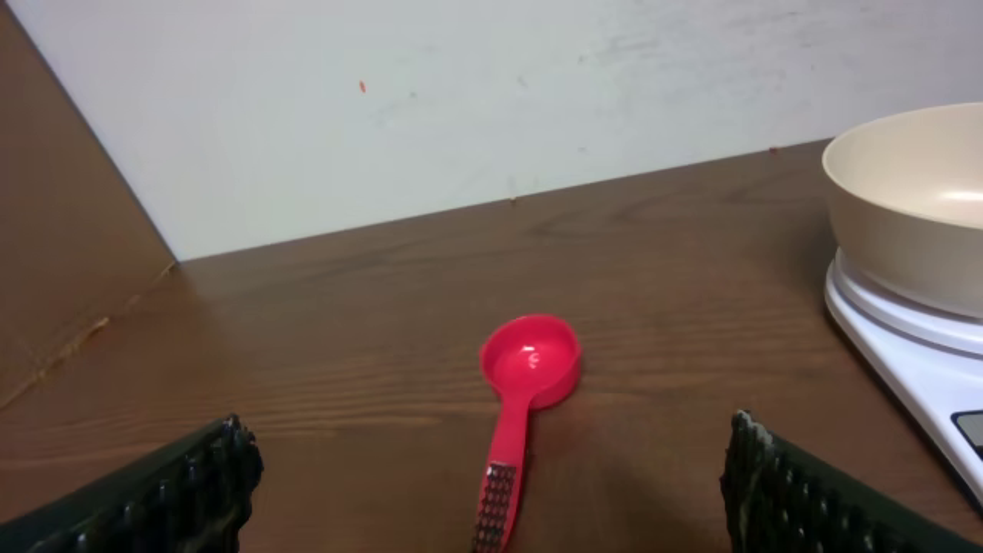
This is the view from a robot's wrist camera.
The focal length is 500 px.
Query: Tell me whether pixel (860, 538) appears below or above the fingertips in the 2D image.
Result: below
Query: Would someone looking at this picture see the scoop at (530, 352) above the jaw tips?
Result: yes
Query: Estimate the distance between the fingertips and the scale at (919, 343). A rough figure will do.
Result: 11 inches
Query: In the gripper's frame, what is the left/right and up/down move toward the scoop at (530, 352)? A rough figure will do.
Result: right: 1 inch; down: 5 inches
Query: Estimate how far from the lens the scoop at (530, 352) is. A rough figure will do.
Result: 14 inches
